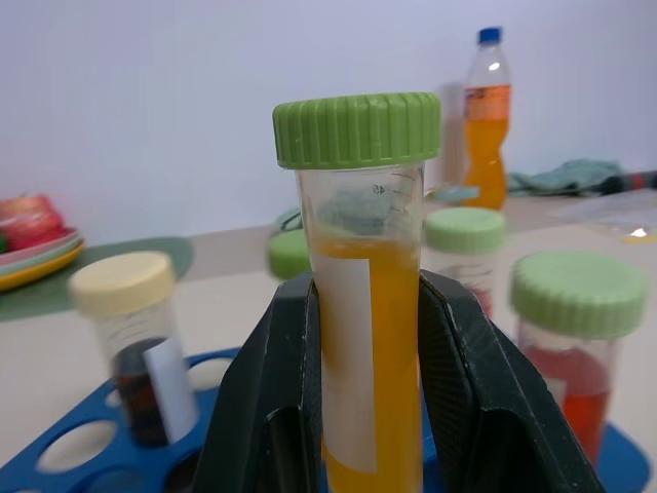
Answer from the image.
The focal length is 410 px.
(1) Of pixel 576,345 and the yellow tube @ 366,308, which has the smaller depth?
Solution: yellow tube @ 366,308
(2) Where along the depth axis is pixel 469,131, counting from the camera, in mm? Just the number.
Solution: 581
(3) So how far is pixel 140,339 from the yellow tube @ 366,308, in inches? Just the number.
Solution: 4.4
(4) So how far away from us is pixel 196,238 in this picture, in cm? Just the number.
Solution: 60.1
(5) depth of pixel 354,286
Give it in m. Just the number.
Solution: 0.083
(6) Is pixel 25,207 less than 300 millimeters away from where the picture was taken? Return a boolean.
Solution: false
